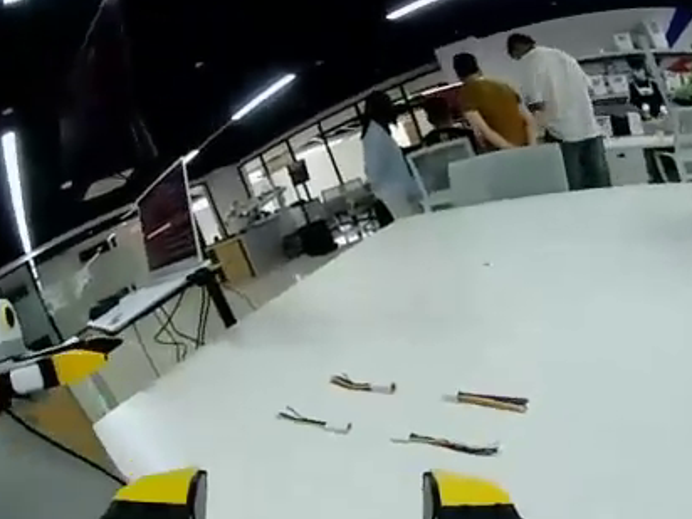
Q: What distance is there between pixel (136, 456) and pixel (414, 318), in mm? Leave out the unit.
A: 425
Q: What distance is there between pixel (578, 308) and pixel (563, 190), in mm? Leave out the unit.
A: 847
Q: What distance is there between pixel (173, 498) and pixel (440, 508), in mm? Leave out the unit.
A: 75
Q: is the camera less than 160 mm away from pixel (173, 498)
A: yes
Q: Estimate the distance between the camera and pixel (136, 456). [mm] Leave out the unit.
A: 346
Q: does pixel (481, 363) exceed 150 mm in distance from the camera
A: yes
Q: Find the distance between pixel (414, 318) and the camera. [mm] Leave out the unit.
A: 490
